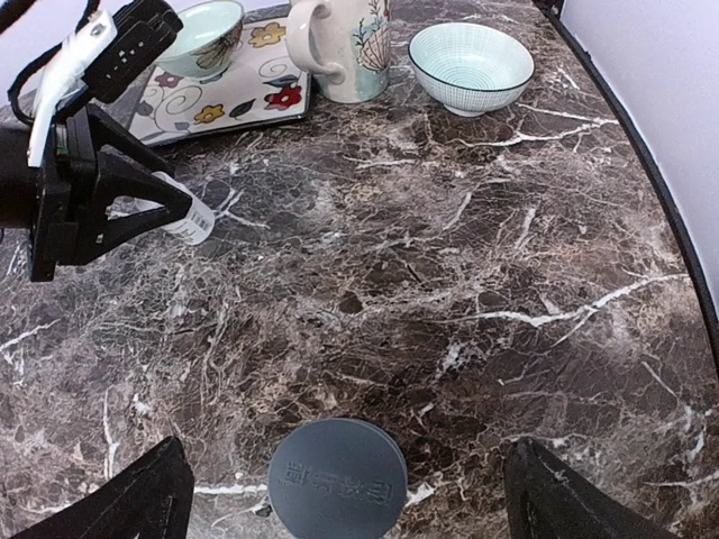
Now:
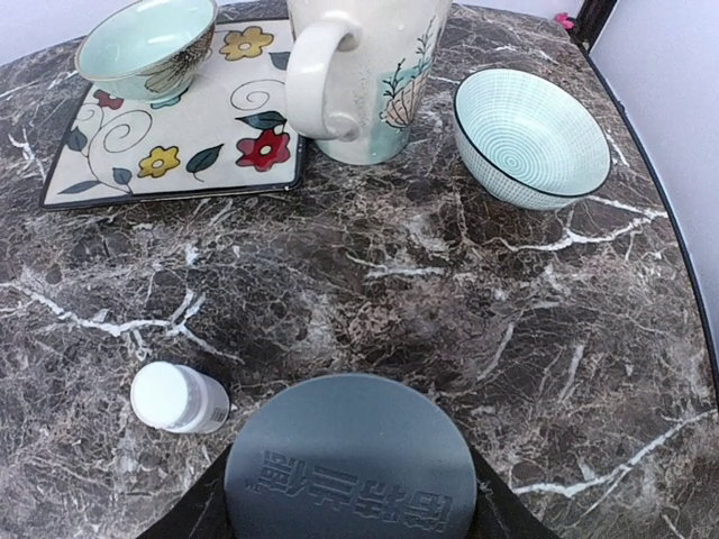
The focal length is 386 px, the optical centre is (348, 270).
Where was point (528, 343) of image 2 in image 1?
[484, 205]
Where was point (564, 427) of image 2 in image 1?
[523, 267]
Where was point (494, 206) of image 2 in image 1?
[454, 119]
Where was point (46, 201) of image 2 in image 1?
hidden
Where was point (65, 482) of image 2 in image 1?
[126, 336]
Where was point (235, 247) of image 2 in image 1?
[265, 160]
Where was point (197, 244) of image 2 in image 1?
[238, 161]
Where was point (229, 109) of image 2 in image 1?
[258, 78]
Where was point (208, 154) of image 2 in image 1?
[244, 106]
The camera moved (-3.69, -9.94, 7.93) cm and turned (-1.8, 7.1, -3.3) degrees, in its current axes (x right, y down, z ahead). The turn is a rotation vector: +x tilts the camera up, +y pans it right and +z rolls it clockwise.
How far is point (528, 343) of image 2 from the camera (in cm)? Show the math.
In image 1: (484, 205)
Lens distortion: too large to triangulate
Estimated depth ≈ 21.6 cm
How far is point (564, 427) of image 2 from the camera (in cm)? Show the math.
In image 1: (523, 267)
Lens distortion: too large to triangulate
Estimated depth ≈ 19.6 cm
